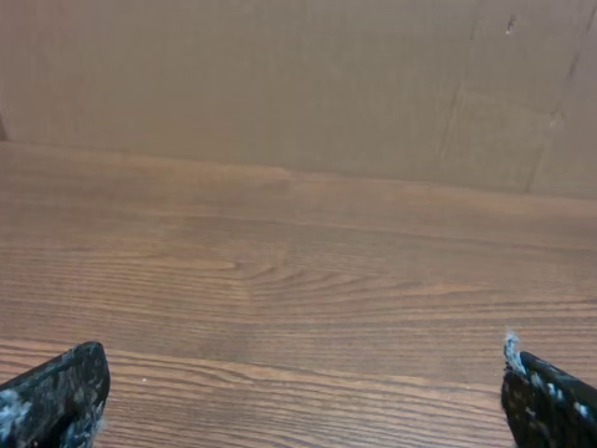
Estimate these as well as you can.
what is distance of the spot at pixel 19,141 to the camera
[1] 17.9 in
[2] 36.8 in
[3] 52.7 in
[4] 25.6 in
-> [4] 25.6 in
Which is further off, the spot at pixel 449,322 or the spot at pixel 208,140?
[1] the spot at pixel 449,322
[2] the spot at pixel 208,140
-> [2] the spot at pixel 208,140
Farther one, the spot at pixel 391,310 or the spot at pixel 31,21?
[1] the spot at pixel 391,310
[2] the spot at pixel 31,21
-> [2] the spot at pixel 31,21
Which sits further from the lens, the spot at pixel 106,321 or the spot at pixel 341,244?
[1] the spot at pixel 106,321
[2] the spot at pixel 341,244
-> [2] the spot at pixel 341,244
